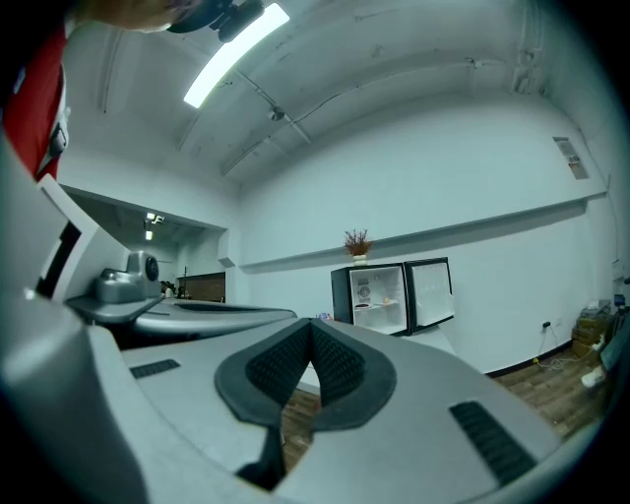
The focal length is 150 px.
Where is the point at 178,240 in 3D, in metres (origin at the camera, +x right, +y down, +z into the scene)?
(-5.397, -0.260, 4.729)

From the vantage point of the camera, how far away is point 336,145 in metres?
1.68

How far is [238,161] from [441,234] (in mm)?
2982

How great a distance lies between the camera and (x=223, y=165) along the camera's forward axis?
7.879 feet

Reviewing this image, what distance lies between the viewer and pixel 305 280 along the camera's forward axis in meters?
1.79

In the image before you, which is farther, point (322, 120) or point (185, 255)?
point (185, 255)

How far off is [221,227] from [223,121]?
66.92 inches

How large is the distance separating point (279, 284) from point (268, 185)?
1.58 m

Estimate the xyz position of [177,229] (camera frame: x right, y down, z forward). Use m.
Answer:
(-5.036, -0.642, 4.347)

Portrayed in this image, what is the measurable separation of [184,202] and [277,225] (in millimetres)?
1523

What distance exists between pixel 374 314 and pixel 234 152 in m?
3.09

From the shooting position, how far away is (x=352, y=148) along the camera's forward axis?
1.54 meters

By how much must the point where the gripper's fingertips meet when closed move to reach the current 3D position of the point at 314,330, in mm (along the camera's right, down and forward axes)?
(8, 7, -8)

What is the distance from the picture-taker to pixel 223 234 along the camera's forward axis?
2.46 m

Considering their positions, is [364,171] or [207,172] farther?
[207,172]

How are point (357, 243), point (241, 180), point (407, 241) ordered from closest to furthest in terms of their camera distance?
point (357, 243) → point (407, 241) → point (241, 180)

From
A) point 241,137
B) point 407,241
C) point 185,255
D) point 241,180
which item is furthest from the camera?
point 185,255

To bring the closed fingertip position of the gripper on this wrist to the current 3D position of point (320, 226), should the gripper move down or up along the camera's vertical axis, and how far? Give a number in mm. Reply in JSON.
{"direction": "up", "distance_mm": 276}

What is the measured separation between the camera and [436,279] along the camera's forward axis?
855mm

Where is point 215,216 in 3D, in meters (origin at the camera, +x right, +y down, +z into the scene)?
(-1.672, -0.528, 2.224)

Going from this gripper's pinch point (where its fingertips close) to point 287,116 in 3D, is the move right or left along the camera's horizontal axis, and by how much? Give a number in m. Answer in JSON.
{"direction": "left", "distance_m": 0.308}

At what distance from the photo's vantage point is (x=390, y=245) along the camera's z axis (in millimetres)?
1342

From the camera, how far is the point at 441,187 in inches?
39.54

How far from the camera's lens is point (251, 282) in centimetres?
233.2

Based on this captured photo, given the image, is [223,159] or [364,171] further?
[223,159]

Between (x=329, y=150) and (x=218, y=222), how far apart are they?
2.08 metres

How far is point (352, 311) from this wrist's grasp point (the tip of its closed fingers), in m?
0.79
